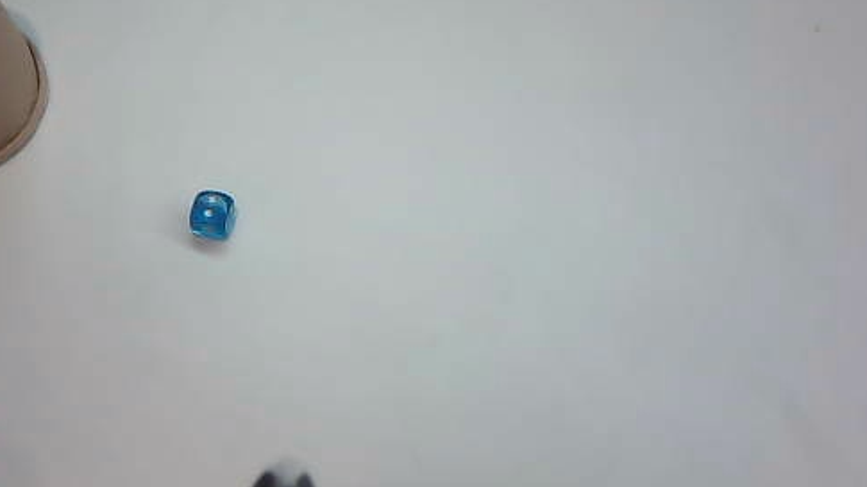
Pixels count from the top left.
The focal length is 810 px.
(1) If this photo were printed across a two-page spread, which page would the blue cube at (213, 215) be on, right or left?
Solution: left
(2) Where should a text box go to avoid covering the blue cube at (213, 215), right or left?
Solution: right
